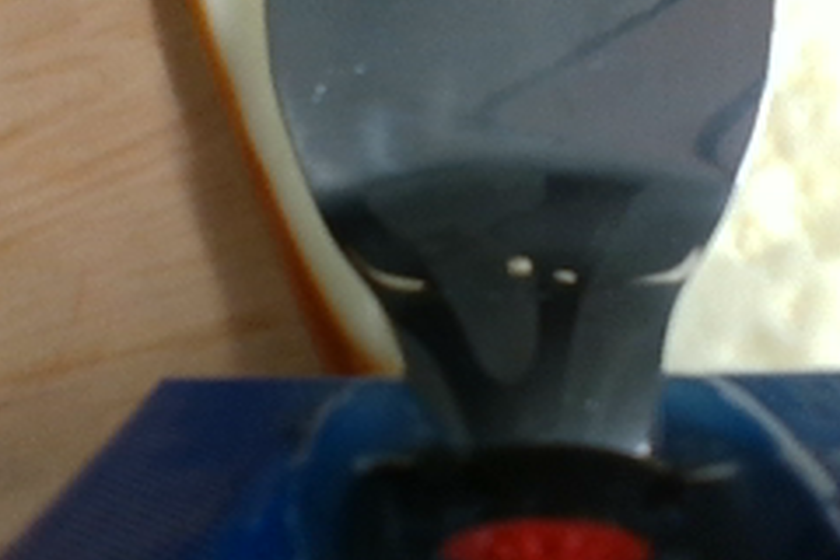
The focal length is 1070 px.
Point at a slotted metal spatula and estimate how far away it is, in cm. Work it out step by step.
Pixel: (519, 159)
Opposite edges: (295, 147), (747, 147)
Apparent size = 747 - 295 = 452 px
Physical size: about 4.1 cm
Distance from the camera = focal length * physical size / apparent size = 1070 * 4.1 / 452 = 9.7 cm
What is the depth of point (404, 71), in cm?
9.6
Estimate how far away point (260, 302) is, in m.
0.124
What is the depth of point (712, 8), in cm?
9.8
